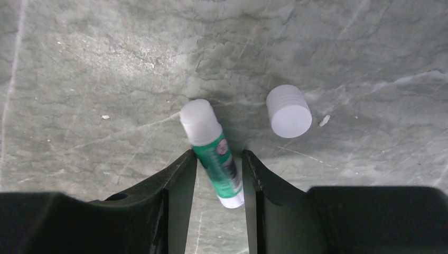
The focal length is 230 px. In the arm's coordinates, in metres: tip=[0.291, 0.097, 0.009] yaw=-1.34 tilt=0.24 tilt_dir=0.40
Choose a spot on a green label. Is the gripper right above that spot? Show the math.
Green label: at (213, 153)
Going straight down, the gripper lands at: (219, 154)
Error right in the picture ≈ -0.001 m
Error up in the picture ≈ 0.016 m
Picture right, in the arm's axes = (cos(yaw), sin(yaw)) = (cos(-1.34), sin(-1.34)) = (0.229, -0.973)
Picture up, in the arm's axes = (-sin(yaw), cos(yaw)) = (0.973, 0.229)
Move = error right · picture right + error up · picture up = -0.001 · (0.229, -0.973) + 0.016 · (0.973, 0.229) = (0.015, 0.005) m
Goal = tip + move = (0.291, 0.097) + (0.015, 0.005) = (0.306, 0.102) m
Length of the move = √(0.015² + 0.005²) = 0.016 m
Lined up (within 0.02 m)? 0.016 < 0.02, so yes
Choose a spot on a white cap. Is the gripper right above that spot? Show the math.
White cap: at (288, 109)
Going straight down, the gripper lands at: (219, 154)
Error right in the picture ≈ 0.035 m
Error up in the picture ≈ 0.047 m
Picture right, in the arm's axes = (cos(yaw), sin(yaw)) = (cos(-1.34), sin(-1.34)) = (0.229, -0.973)
Picture up, in the arm's axes = (-sin(yaw), cos(yaw)) = (0.973, 0.229)
Move = error right · picture right + error up · picture up = 0.035 · (0.229, -0.973) + 0.047 · (0.973, 0.229) = (0.054, -0.023) m
Goal = tip + move = (0.291, 0.097) + (0.054, -0.023) = (0.345, 0.074) m
Length of the move = √(0.054² + (-0.023)²) = 0.059 m
Lined up (within 0.02 m)? 0.059 ≥ 0.02, so no
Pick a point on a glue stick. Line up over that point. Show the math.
Glue stick: at (203, 127)
Going straight down, the gripper lands at: (219, 154)
Error right in the picture ≈ -0.007 m
Error up in the picture ≈ 0.031 m
Picture right, in the arm's axes = (cos(yaw), sin(yaw)) = (cos(-1.34), sin(-1.34)) = (0.229, -0.973)
Picture up, in the arm's axes = (-sin(yaw), cos(yaw)) = (0.973, 0.229)
Move = error right · picture right + error up · picture up = -0.007 · (0.229, -0.973) + 0.031 · (0.973, 0.229) = (0.029, 0.014) m
Goal = tip + move = (0.291, 0.097) + (0.029, 0.014) = (0.320, 0.111) m
Length of the move = √(0.029² + 0.014²) = 0.032 m
Lined up before moving (within 0.02 m)? 0.032 ≥ 0.02, so no
